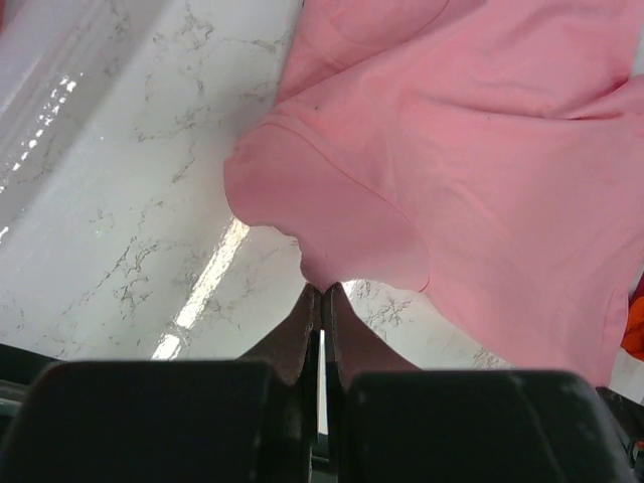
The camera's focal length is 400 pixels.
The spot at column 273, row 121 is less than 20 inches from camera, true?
yep
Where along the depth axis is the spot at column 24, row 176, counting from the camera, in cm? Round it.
The spot at column 24, row 176 is at a depth of 22 centimetres.
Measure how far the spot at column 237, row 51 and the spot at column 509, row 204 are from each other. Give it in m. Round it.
The real-world distance between the spot at column 237, row 51 and the spot at column 509, row 204 is approximately 0.29 metres.
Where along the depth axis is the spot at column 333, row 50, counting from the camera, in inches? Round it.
The spot at column 333, row 50 sits 11 inches from the camera.
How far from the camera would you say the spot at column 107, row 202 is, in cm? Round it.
In this image, the depth of the spot at column 107, row 202 is roughly 24 centimetres.
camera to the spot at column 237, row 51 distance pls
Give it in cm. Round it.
In this image, the depth of the spot at column 237, row 51 is roughly 25 centimetres.
